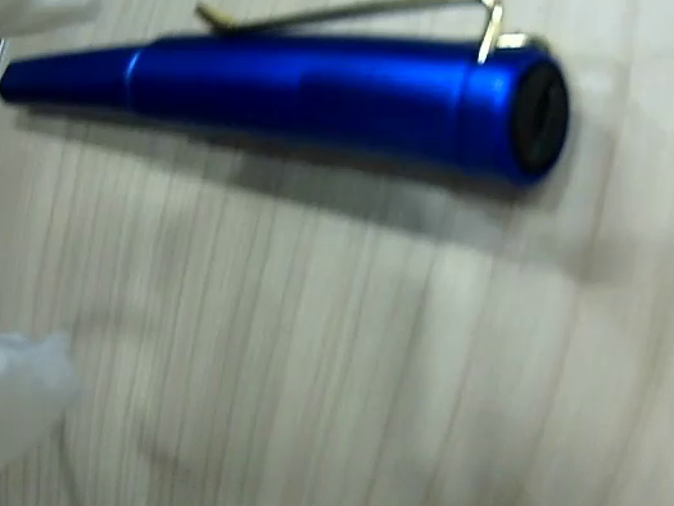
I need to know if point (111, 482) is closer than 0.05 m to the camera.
No
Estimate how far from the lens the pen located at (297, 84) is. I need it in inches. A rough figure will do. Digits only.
3
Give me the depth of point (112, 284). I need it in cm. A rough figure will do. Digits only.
13
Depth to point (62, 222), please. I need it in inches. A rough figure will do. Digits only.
6
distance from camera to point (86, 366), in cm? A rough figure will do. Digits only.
14
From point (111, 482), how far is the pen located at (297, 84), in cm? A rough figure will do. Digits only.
9
